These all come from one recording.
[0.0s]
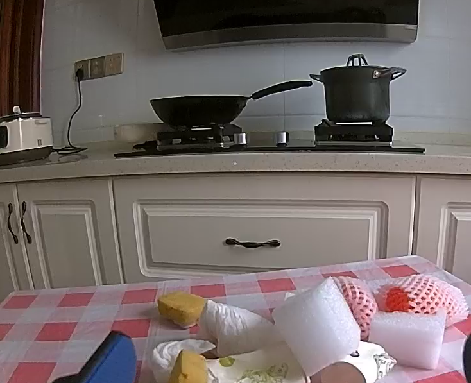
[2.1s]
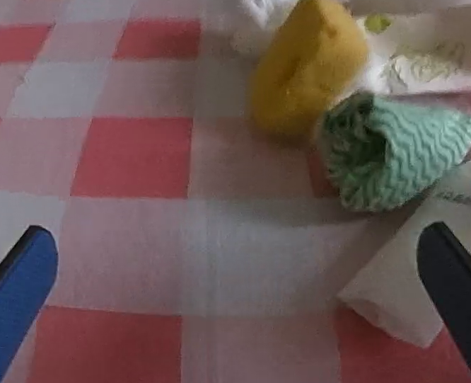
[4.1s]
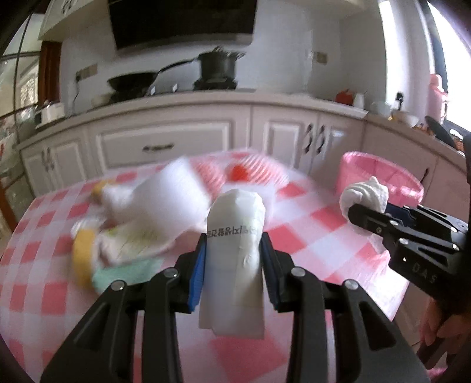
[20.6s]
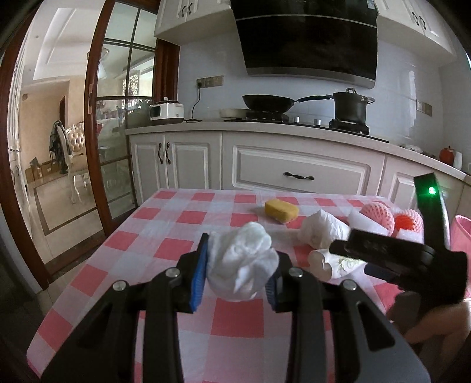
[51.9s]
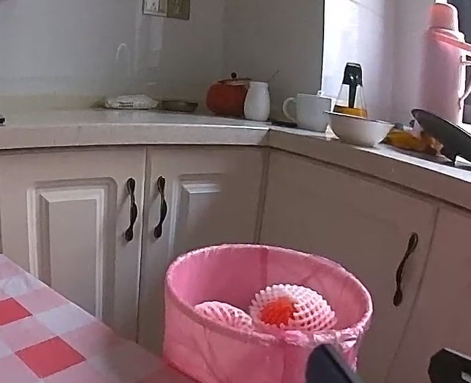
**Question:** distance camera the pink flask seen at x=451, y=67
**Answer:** 36.3 inches

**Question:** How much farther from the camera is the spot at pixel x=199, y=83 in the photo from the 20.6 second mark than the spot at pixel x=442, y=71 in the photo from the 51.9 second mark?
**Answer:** 16.2 inches

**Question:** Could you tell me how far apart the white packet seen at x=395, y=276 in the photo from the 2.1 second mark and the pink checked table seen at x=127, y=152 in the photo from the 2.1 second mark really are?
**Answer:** 5.5 inches

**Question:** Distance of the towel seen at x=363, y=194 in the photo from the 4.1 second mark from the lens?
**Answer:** 5.1 inches

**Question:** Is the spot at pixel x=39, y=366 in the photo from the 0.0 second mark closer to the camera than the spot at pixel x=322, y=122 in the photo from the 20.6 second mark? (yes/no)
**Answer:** Yes

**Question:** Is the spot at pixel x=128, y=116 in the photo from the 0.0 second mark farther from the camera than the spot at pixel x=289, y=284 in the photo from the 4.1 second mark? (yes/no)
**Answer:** Yes

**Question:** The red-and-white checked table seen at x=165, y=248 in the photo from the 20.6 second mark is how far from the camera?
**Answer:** 11.3 inches

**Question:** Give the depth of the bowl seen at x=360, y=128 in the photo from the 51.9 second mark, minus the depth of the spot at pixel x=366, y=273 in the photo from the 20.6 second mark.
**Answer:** 22.6 inches

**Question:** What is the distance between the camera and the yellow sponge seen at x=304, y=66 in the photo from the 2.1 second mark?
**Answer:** 7.3 inches

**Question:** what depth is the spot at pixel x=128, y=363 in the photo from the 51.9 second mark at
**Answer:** 15.2 inches

